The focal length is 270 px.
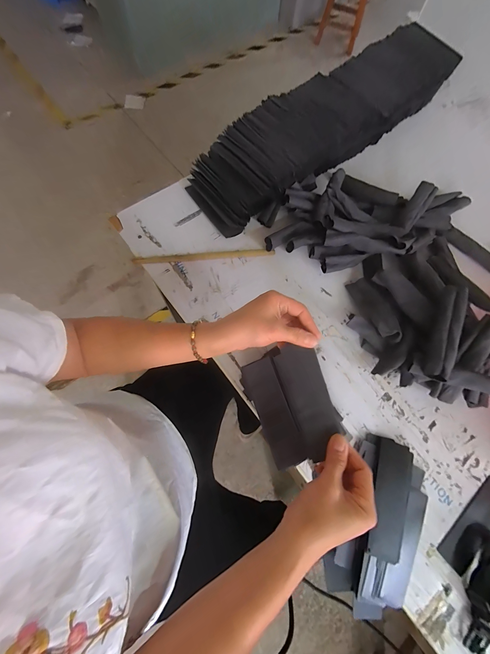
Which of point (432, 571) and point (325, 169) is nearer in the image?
point (432, 571)

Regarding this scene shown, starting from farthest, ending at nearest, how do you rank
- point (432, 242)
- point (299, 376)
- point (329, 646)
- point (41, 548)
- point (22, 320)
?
point (329, 646), point (432, 242), point (299, 376), point (22, 320), point (41, 548)

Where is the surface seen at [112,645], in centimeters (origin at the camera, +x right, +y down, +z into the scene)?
(-9.7, 23.4, 19.6)

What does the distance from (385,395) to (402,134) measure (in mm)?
661

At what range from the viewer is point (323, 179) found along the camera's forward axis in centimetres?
60.2

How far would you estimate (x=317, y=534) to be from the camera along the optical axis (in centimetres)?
26.2

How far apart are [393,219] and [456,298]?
21.7cm

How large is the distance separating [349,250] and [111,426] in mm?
490

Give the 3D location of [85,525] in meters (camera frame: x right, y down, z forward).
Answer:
(-0.126, 0.157, 0.211)

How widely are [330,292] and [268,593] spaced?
43.6 cm

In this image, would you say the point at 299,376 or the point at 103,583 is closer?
the point at 103,583

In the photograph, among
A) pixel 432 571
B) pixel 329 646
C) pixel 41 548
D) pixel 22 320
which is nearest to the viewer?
pixel 41 548

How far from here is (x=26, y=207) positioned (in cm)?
165.5

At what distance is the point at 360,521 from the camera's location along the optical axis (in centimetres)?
26.9

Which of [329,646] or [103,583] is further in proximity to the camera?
[329,646]

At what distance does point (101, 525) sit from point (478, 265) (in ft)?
2.42

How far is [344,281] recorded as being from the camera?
0.52m

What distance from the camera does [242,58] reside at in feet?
6.30

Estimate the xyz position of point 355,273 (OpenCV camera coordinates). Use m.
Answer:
(0.215, -0.104, 0.517)

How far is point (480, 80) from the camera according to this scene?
62.8 cm

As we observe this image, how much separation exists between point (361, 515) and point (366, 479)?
38mm

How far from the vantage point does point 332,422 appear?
33.2 centimetres

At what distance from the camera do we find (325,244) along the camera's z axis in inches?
19.27
